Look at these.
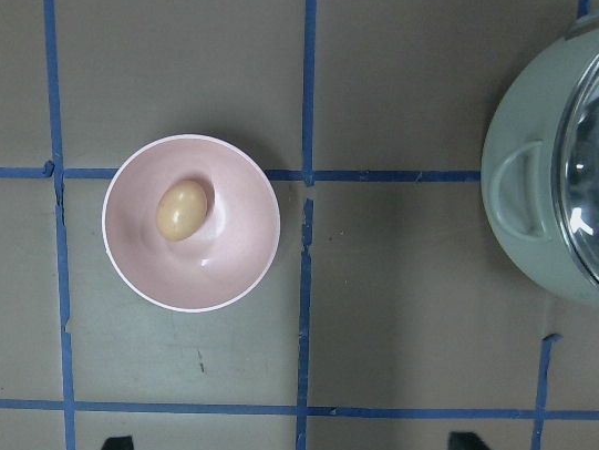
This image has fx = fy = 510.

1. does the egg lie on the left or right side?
left
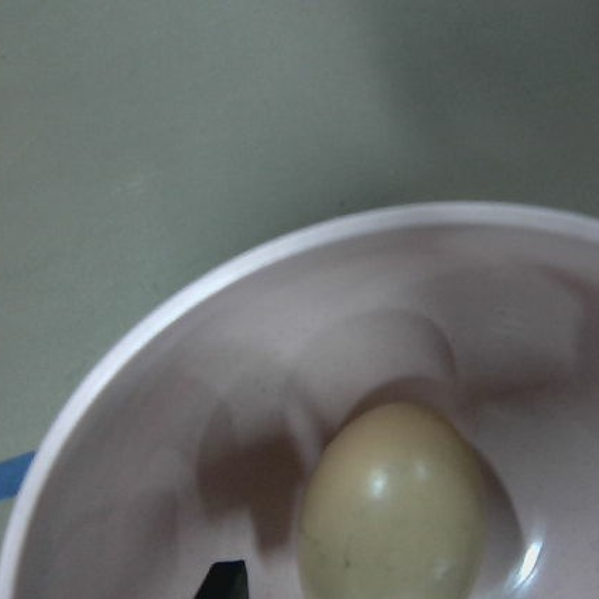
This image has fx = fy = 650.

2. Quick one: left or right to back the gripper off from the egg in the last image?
right
